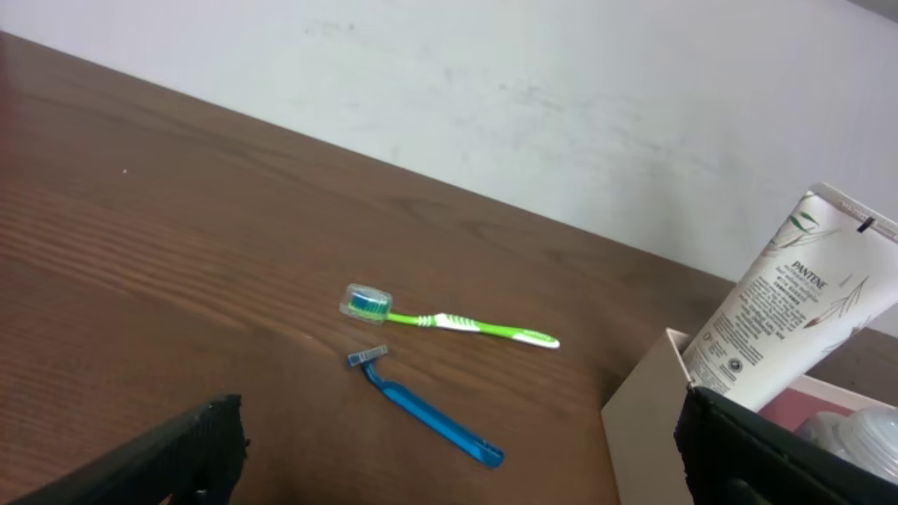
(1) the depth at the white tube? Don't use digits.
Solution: Nine inches
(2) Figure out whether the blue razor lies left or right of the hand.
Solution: Right
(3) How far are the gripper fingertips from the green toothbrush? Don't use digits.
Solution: Ten inches
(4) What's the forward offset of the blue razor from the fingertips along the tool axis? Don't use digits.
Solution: Five inches
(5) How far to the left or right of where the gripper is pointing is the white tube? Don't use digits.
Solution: Right seven inches
